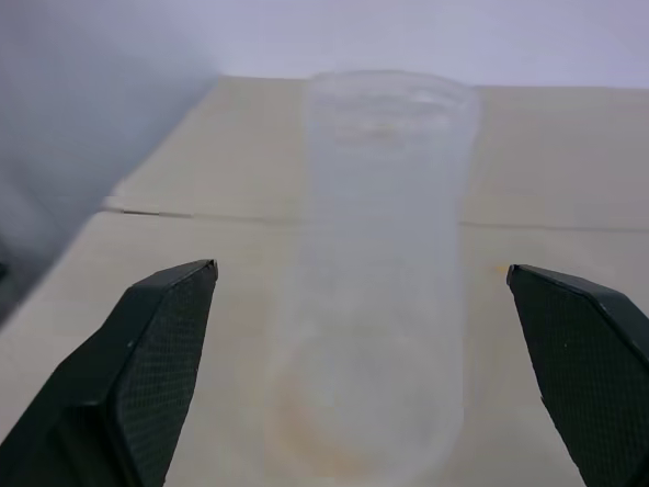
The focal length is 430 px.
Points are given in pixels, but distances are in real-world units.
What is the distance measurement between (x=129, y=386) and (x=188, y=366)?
24 mm

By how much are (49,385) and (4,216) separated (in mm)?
942

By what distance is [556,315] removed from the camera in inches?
3.15

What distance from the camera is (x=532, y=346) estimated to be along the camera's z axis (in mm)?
90

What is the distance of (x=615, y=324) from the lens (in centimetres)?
6.4

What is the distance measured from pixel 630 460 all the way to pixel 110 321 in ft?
0.260

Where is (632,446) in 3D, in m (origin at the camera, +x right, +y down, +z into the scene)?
(0.044, 0.029, 0.060)

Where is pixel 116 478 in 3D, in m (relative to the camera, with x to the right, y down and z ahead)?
(-0.030, 0.034, 0.061)

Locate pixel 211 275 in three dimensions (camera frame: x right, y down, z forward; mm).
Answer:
(-25, 7, 98)

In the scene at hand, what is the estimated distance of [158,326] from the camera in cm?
6.7

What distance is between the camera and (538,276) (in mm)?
87

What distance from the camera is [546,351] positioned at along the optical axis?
8.3 cm

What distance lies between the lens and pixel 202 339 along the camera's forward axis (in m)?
0.092

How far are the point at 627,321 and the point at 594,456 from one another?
23mm

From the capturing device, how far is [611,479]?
6.4 cm

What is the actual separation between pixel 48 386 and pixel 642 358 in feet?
0.265

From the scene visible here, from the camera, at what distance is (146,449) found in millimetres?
64
